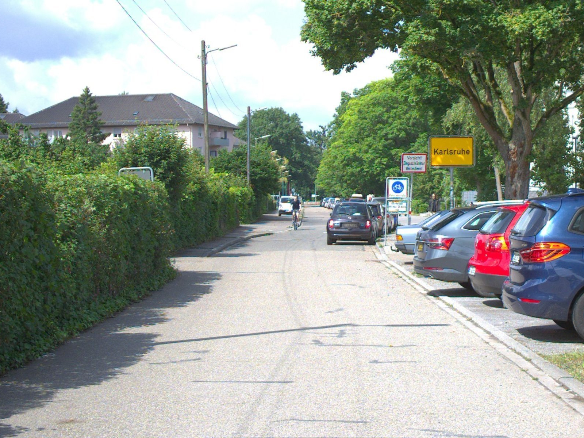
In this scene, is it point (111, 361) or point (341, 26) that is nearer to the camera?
point (111, 361)

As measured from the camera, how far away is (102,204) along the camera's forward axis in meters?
17.0

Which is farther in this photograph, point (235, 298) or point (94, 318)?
point (235, 298)

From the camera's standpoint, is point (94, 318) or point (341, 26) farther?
point (341, 26)

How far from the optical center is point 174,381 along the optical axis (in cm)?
1065

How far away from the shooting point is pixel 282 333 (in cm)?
1470

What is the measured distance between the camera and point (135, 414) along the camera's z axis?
909 cm

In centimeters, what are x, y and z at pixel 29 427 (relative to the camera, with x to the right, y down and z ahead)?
(-177, 140, 844)

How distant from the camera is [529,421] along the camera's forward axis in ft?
28.8

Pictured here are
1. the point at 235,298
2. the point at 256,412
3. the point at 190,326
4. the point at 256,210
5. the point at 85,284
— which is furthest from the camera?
the point at 256,210

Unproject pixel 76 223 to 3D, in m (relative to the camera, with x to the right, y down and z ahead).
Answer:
(-2.49, 0.06, 14.51)

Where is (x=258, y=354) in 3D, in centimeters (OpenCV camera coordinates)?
(-34, 136, 1262)

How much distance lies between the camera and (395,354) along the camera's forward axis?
41.6 feet

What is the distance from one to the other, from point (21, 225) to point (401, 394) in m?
3.69

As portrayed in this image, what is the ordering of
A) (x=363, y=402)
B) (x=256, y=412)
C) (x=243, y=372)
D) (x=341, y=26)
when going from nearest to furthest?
(x=256, y=412) < (x=363, y=402) < (x=243, y=372) < (x=341, y=26)

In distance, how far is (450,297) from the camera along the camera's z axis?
2025cm

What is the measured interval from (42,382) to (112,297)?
6.74 m

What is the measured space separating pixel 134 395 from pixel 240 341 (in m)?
3.91

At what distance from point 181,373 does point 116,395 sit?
154 cm

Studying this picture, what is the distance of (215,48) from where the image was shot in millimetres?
47344

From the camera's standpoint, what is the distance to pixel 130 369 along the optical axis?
11561 mm

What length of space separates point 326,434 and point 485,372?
3.35 meters

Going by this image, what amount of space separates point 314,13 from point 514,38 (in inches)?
179
